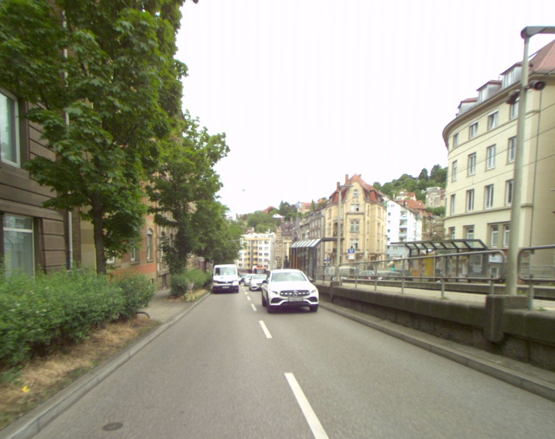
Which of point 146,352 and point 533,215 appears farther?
point 533,215

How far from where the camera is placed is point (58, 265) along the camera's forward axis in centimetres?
1101

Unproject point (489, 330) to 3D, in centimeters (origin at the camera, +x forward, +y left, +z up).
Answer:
(559, -325, -173)

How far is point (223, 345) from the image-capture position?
310 inches

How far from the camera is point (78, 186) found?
7.54 meters

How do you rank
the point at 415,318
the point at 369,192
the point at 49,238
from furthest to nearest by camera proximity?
the point at 369,192, the point at 49,238, the point at 415,318

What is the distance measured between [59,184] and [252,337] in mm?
5342

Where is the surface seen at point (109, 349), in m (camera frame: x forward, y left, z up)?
(6.56, 3.30, -2.54)

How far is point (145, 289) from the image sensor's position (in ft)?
29.7

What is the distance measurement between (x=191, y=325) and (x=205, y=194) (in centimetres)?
1106

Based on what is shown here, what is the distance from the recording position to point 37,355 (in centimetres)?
422

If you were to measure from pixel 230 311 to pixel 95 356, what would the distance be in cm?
908

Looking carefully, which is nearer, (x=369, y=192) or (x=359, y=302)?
(x=359, y=302)

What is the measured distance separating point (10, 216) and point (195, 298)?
38.4ft

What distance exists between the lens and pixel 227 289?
88.5 ft

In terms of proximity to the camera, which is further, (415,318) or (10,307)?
(415,318)

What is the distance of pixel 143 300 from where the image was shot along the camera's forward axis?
27.3ft

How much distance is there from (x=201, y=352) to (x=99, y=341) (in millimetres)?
2047

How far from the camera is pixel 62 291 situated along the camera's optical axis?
17.9 ft

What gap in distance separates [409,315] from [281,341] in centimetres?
298

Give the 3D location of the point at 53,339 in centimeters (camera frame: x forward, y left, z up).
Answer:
(455, 307, -163)

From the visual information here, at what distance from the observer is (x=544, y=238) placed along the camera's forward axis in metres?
30.0

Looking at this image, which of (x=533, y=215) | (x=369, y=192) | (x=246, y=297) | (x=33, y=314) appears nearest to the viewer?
(x=33, y=314)
